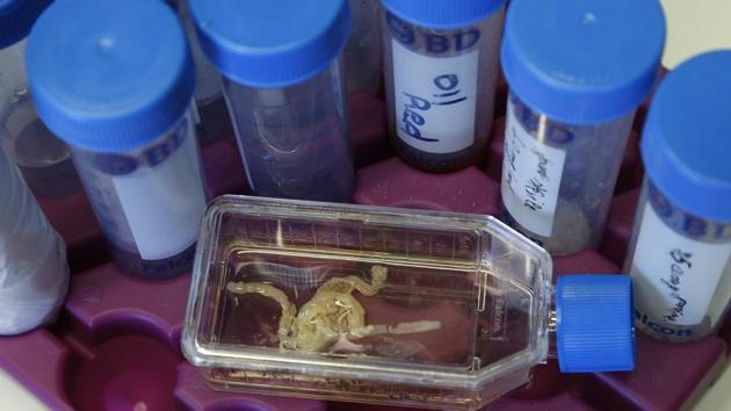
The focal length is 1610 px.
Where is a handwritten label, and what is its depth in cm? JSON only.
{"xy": [530, 178], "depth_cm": 37.2}
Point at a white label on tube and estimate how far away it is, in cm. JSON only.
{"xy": [165, 201], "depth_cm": 37.3}
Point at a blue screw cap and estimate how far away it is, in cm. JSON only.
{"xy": [594, 323], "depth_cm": 36.8}
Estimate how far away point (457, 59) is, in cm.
37.3
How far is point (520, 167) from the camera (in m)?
0.372
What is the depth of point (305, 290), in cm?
39.7
